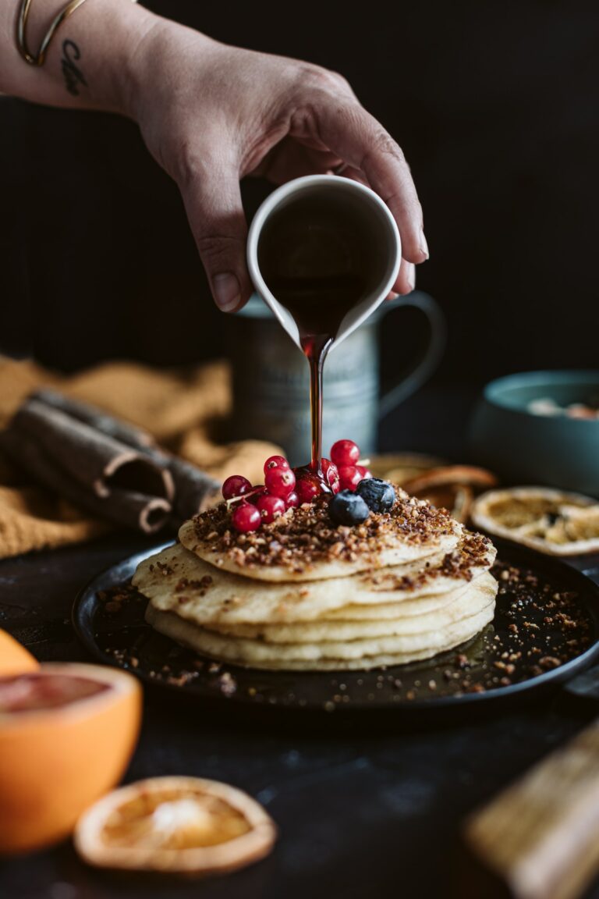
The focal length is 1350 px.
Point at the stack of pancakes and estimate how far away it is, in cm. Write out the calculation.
Position in the image: (321, 589)
Edges: (141, 591), (497, 584)
Size in pixels = sqrt((497 - 141)**2 + (591 - 584)**2) = 356 px
Actual size ~ 13.0 cm
Distance = focal length * actual size / size in pixels = 1350 * 13.0 / 356 = 49.3 cm
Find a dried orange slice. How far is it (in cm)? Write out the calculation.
Position in the image: (175, 827)
Edges: (76, 829), (274, 827)
Size in pixels = sqrt((274 - 76)**2 + (829 - 827)**2) = 198 px
Actual size ~ 5.9 cm
Distance = focal length * actual size / size in pixels = 1350 * 5.9 / 198 = 40.2 cm
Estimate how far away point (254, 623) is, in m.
0.483
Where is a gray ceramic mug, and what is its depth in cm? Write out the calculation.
Position in the image: (344, 378)
Edges: (232, 395), (441, 357)
Size in pixels = sqrt((441 - 232)**2 + (395 - 357)**2) = 212 px
Actual size ~ 12.2 cm
Distance = focal length * actual size / size in pixels = 1350 * 12.2 / 212 = 77.7 cm
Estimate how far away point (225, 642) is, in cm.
48.9
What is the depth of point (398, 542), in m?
0.505
